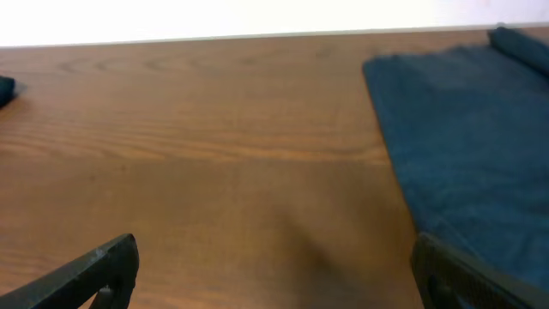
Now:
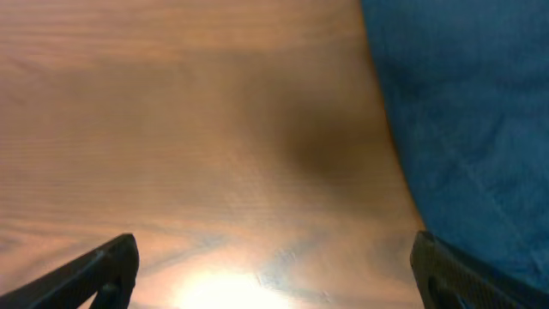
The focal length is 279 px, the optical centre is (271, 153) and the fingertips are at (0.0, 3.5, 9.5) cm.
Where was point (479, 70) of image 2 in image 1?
[495, 194]
